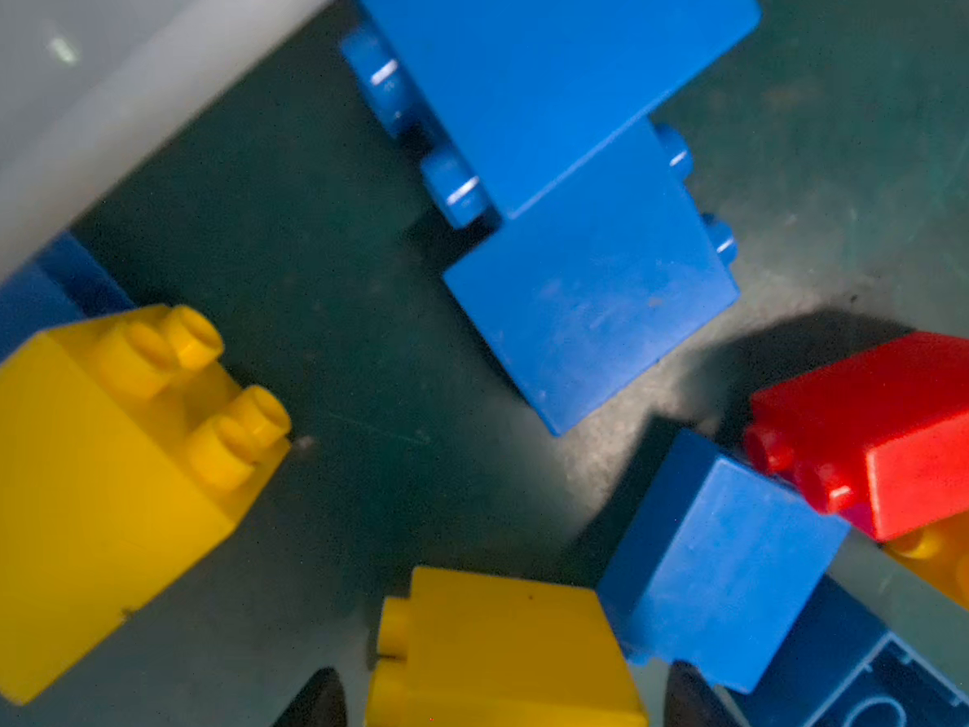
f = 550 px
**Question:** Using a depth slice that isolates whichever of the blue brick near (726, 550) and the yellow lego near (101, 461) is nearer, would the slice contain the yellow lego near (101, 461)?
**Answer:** Yes

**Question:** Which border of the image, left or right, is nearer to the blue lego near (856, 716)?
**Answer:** Right

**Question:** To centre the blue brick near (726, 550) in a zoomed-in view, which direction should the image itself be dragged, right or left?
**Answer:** Left

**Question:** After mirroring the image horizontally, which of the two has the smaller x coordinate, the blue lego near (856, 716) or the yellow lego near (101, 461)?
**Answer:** The blue lego

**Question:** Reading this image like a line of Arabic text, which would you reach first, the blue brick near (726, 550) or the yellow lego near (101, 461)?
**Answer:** The blue brick

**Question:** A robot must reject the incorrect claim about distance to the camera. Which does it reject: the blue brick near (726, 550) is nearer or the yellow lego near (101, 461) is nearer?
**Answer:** The blue brick is nearer

